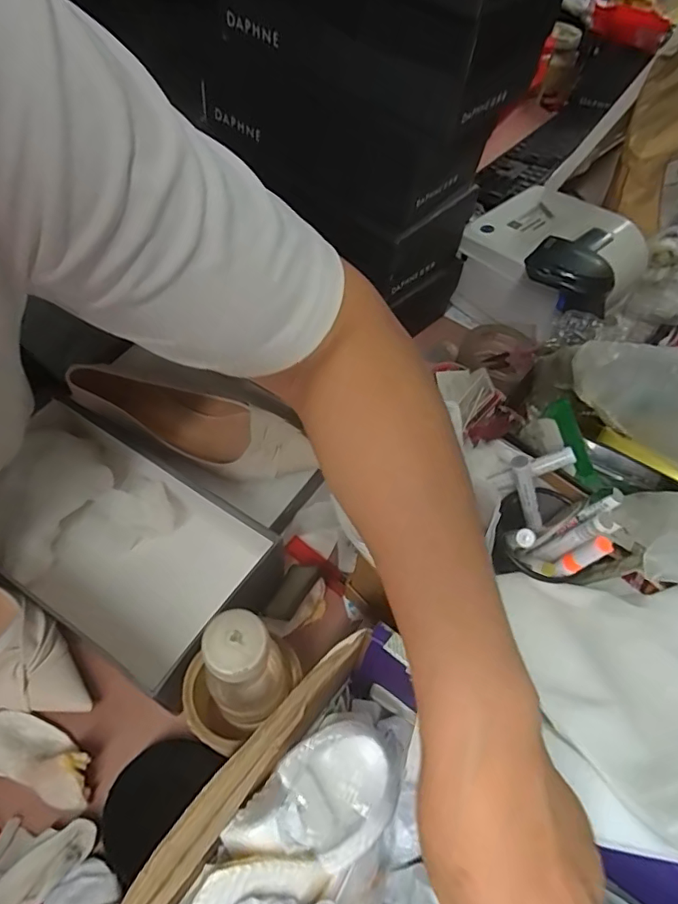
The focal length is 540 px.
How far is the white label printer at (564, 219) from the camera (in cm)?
71.8
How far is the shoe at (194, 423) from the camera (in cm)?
55.9
